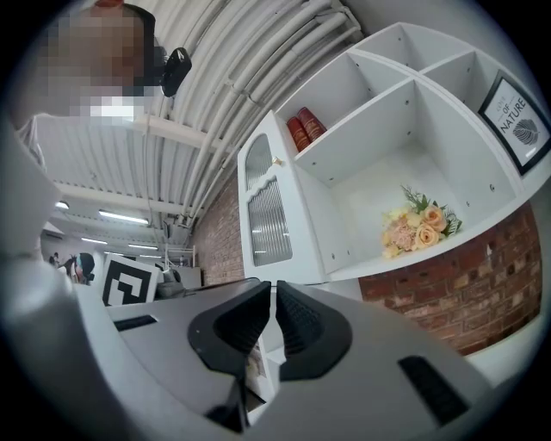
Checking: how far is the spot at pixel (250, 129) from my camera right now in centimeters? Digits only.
109.9
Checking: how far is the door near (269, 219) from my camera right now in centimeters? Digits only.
39.3
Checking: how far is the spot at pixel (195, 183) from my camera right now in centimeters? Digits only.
165.7
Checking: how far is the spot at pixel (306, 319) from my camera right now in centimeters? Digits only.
6.6
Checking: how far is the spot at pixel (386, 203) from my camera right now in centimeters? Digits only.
34.6
